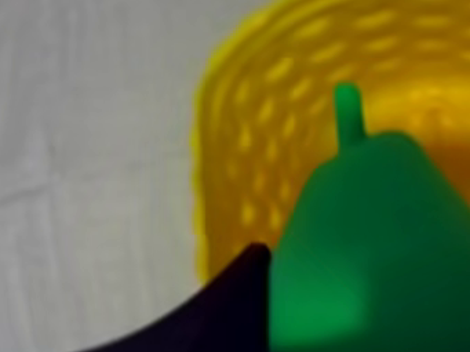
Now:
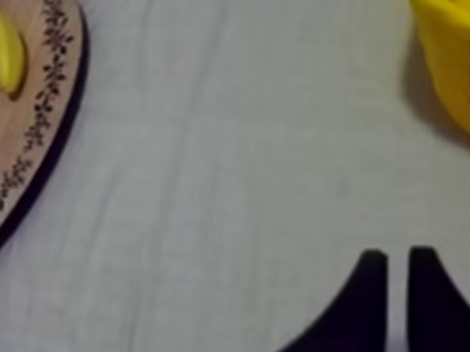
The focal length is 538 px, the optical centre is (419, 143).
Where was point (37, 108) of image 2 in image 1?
out of view
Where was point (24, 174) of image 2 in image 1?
out of view
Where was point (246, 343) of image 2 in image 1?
out of view
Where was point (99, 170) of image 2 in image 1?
out of view
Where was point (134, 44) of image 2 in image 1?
out of view
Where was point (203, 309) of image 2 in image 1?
out of view
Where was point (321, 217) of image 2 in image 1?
out of view
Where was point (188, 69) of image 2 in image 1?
out of view
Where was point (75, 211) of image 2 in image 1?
out of view
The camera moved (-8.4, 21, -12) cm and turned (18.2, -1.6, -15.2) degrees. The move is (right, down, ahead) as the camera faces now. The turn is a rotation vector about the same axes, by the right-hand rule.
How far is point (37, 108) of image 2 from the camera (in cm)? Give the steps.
In image 1: out of view, so can't triangulate
Depth by eye ≈ 27.4 cm
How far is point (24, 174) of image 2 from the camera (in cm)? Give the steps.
In image 1: out of view, so can't triangulate
Depth by eye ≈ 24.8 cm
